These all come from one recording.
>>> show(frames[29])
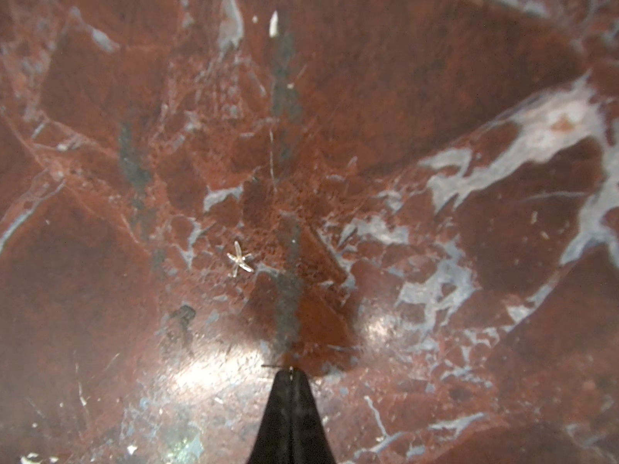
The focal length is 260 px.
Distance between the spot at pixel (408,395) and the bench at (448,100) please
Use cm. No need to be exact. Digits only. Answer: 10
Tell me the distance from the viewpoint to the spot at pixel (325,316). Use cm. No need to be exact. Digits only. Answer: 10
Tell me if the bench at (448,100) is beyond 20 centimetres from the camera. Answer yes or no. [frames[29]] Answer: no
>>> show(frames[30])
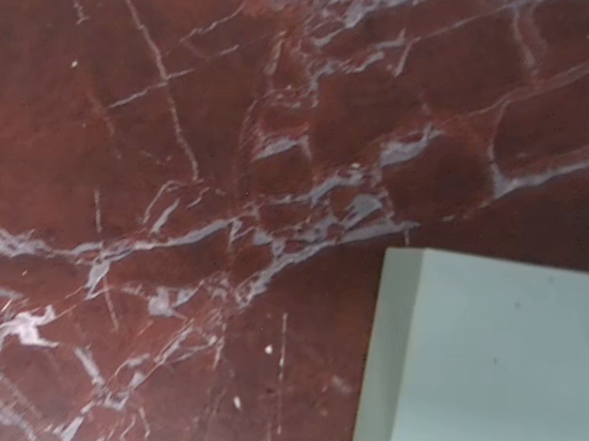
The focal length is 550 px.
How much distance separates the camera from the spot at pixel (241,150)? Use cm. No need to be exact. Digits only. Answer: 18
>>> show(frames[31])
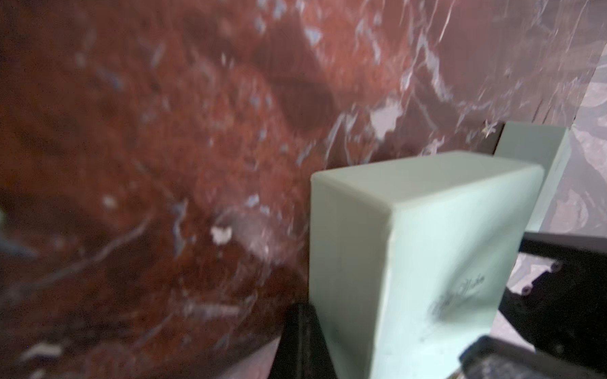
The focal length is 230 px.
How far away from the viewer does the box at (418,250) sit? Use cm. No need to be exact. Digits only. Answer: 6
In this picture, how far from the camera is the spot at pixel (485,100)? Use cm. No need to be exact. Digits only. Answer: 16
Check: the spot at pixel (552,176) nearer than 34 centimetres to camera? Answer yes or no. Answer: yes
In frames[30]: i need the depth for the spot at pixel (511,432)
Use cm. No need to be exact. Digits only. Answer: 15
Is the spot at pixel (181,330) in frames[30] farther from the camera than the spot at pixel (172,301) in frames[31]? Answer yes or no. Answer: yes
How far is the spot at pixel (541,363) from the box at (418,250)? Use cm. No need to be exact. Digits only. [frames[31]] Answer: 5
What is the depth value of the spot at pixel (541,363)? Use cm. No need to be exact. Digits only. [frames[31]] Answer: 6
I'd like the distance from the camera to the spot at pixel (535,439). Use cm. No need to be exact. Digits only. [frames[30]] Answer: 15
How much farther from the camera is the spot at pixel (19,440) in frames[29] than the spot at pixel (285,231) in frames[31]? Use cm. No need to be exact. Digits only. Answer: 2
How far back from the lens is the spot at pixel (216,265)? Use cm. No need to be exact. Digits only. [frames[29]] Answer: 9
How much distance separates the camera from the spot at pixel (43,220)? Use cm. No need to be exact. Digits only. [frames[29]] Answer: 8
